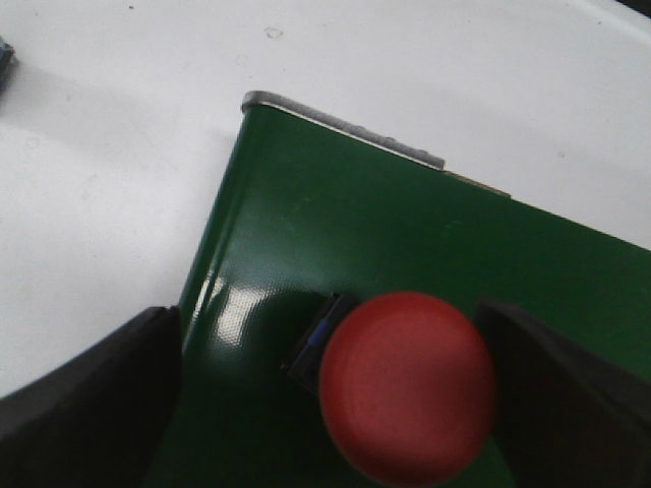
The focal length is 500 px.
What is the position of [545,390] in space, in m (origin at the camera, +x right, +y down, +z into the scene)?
(0.039, 0.030, 0.089)

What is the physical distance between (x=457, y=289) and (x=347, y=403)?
4.05 inches

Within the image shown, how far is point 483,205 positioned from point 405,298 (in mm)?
102

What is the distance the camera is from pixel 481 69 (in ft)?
0.971

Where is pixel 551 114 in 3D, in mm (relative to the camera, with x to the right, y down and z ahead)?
(136, -65, 303)

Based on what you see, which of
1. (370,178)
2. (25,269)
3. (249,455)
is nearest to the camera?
(249,455)

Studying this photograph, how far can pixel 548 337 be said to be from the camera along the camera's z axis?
0.093 metres

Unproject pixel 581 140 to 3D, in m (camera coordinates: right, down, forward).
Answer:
(0.155, -0.049, 0.306)

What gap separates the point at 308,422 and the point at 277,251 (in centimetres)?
6.0

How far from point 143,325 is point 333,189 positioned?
0.102m

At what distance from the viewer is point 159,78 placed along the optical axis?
247 mm

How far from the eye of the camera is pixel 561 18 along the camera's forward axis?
31.8 cm

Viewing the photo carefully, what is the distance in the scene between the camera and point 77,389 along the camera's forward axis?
0.248 feet

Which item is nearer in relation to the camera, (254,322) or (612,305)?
(254,322)

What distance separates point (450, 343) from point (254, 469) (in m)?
0.094

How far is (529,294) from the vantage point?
202mm

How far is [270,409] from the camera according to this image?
171 millimetres

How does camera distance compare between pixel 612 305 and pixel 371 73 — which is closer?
pixel 612 305

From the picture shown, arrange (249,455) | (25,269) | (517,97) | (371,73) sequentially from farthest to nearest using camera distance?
(517,97), (371,73), (25,269), (249,455)

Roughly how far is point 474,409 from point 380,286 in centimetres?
8.2

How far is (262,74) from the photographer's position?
0.261 metres

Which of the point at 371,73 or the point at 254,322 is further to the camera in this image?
the point at 371,73

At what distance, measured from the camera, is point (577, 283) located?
208 millimetres
